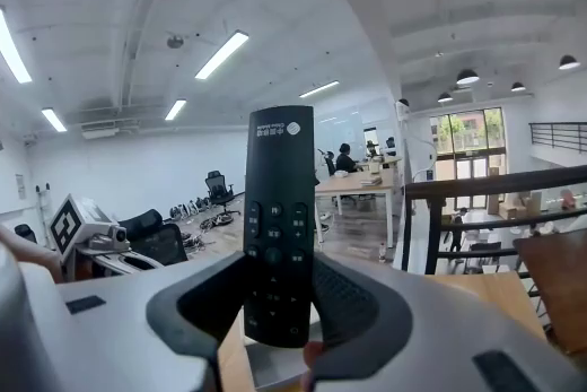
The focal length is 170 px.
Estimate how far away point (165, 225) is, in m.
1.104
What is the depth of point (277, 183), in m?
0.099
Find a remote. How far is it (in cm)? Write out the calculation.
Location: (281, 149)
Endpoints: (244, 226), (313, 227)
Size in pixels = sqrt((313 - 244)^2 + (227 - 226)^2) = 69 px
Physical size: about 4.1 cm
Depth = focal length * physical size / size in pixels = 170 * 4.1 / 69 = 10.1 cm
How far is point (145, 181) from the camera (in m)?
4.223
